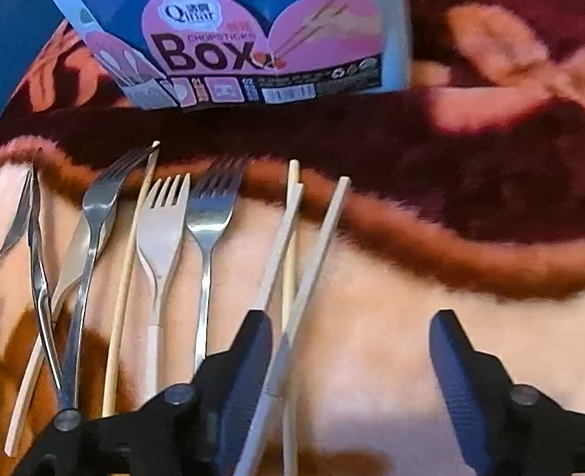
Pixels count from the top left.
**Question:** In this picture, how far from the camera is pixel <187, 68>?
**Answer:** approx. 180 mm

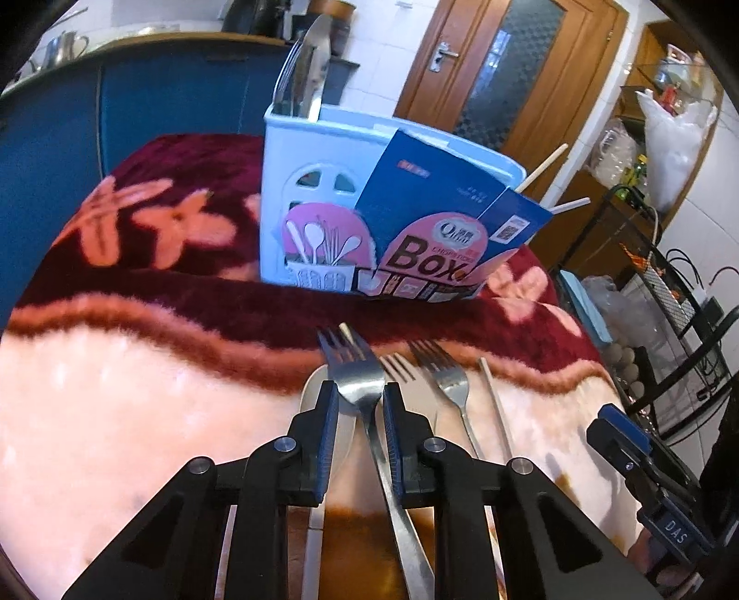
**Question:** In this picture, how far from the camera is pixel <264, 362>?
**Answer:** approx. 139 mm

